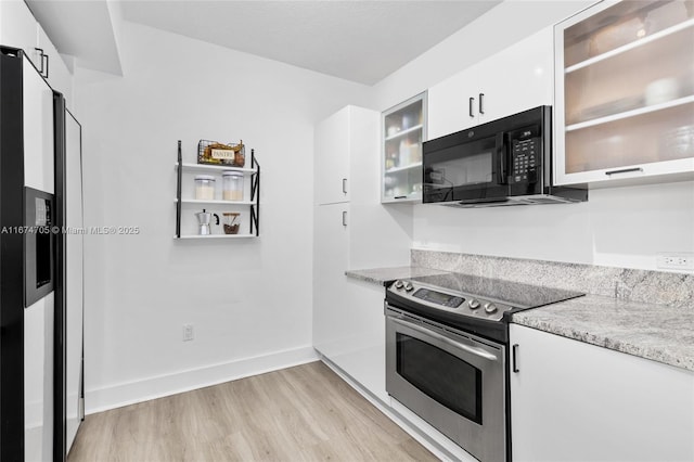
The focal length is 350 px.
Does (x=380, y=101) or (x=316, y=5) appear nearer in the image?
(x=316, y=5)

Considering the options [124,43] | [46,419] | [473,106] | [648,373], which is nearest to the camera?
[648,373]

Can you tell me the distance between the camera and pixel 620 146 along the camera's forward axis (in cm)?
140

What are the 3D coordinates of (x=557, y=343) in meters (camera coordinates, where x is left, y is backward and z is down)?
(-0.73, -1.22, 0.39)

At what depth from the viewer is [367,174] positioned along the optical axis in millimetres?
2664

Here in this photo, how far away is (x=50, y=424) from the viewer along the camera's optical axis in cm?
148

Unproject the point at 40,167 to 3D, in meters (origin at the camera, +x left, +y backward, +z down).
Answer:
(1.14, -1.31, -0.24)

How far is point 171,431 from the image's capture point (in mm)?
2055

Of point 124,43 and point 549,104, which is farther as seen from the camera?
point 124,43

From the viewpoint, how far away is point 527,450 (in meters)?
1.33

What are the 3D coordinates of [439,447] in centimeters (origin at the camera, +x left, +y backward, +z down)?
(-48, -183, 112)

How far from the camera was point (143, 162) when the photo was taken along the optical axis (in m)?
2.42

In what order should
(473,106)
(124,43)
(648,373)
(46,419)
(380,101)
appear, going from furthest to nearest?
(380,101) > (124,43) > (473,106) > (46,419) > (648,373)

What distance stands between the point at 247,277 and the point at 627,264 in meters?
2.39

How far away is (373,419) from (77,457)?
1.59 metres

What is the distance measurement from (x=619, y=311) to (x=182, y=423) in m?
2.35

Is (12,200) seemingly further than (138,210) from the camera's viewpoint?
No

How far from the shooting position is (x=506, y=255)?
85.0 inches

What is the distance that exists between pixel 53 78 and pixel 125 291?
132cm

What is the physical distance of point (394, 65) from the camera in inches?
118

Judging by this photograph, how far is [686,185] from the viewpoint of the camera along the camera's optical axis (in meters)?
1.43

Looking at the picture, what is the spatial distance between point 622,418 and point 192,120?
111 inches

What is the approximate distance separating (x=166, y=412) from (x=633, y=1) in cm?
315
